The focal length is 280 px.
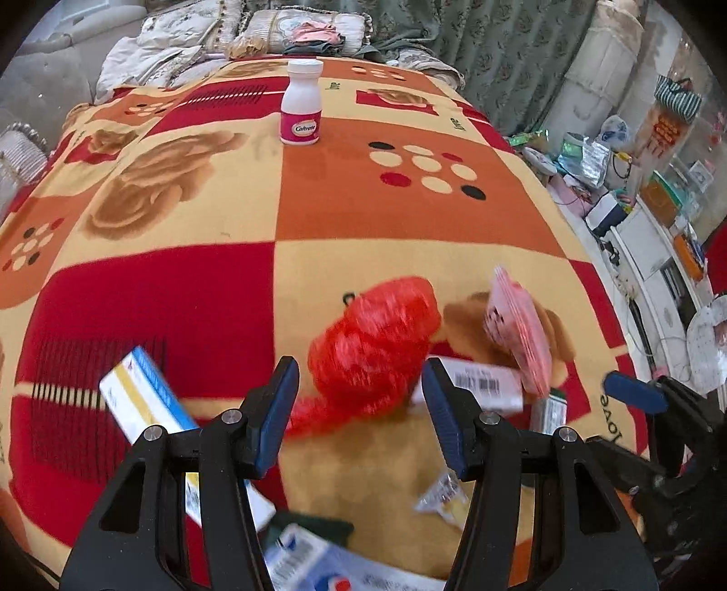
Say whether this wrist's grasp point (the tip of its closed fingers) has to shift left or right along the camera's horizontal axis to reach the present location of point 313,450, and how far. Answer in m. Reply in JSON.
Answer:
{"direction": "left", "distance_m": 0.026}

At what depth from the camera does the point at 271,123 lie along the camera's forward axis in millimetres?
312

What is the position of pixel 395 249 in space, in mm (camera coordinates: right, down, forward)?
(29, -40, 229)

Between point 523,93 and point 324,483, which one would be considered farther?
point 523,93

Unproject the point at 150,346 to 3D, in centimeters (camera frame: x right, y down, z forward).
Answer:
(-14.4, 3.3, 15.1)

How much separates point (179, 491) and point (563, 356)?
284 mm

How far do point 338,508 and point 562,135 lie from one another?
2.42 meters

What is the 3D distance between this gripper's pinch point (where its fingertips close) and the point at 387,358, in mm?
16

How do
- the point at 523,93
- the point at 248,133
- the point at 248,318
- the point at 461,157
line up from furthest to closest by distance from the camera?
the point at 523,93
the point at 461,157
the point at 248,133
the point at 248,318

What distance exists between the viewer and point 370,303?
14.3 centimetres

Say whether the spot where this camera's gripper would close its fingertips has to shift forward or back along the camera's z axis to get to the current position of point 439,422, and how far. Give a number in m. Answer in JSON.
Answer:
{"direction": "back", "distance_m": 0.039}

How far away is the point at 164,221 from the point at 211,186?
0.195ft

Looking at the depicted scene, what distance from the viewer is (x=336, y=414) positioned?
139 millimetres

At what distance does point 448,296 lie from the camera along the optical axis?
8.43 inches

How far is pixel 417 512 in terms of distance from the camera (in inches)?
5.08

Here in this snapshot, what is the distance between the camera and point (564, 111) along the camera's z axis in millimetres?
1339

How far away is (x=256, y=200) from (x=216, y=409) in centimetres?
18.1

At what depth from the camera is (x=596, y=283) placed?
275 millimetres

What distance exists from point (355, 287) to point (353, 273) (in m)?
0.01

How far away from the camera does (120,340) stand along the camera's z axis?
146mm

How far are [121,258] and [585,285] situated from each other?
498mm

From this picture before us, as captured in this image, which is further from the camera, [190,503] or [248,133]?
[248,133]

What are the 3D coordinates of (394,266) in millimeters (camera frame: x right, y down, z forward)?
(28, -25, 220)

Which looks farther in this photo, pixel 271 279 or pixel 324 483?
pixel 271 279

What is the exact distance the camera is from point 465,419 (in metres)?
0.08

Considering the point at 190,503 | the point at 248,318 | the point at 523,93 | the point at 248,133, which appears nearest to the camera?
the point at 190,503

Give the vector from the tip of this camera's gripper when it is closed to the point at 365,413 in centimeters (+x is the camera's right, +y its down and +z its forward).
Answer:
(0.3, 2.3, 0.3)
